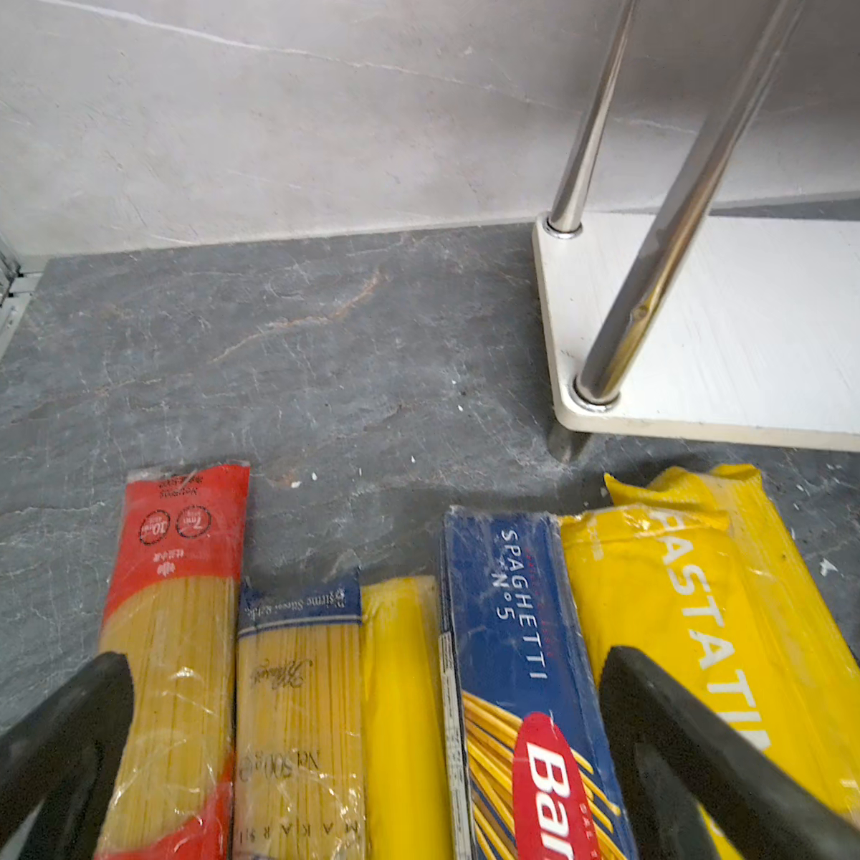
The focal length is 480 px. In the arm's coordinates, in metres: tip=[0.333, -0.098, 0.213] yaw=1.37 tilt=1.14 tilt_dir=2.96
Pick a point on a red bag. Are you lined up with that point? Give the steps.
Red bag: pixel (176, 595)
Where the gripper would land if lowered vertically: (379, 766)
Offset right in the image ≈ -0.113 m
Offset up in the image ≈ 0.074 m
Image right, in the arm's axes = (cos(yaw), sin(yaw)) = (cos(1.37), sin(1.37)) = (0.199, 0.980)
Image up, in the arm's axes = (-sin(yaw), cos(yaw)) = (-0.980, 0.199)
Move = offset right × image right + offset up × image up = -0.113 × (0.199, 0.980) + 0.074 × (-0.980, 0.199) = (-0.095, -0.096) m
Target = tip + move = (0.333, -0.098) + (-0.095, -0.096) = (0.238, -0.194) m
Length of the move = √((-0.095)² + (-0.096)²) = 0.135 m
Lined up (within 0.02 m)? 0.135 ≥ 0.02, so no
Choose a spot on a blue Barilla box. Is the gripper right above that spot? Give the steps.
Blue Barilla box: pixel (522, 671)
Where the gripper would land if lowered vertically: (379, 766)
Offset right in the image ≈ 0.065 m
Offset up in the image ≈ 0.030 m
Image right, in the arm's axes = (cos(yaw), sin(yaw)) = (cos(1.37), sin(1.37)) = (0.199, 0.980)
Image up, in the arm's axes = (-sin(yaw), cos(yaw)) = (-0.980, 0.199)
Move = offset right × image right + offset up × image up = 0.065 × (0.199, 0.980) + 0.030 × (-0.980, 0.199) = (-0.016, 0.070) m
Target = tip + move = (0.333, -0.098) + (-0.016, 0.070) = (0.317, -0.028) m
Length of the move = √((-0.016)² + 0.070²) = 0.072 m
Lined up (within 0.02 m)? 0.072 ≥ 0.02, so no
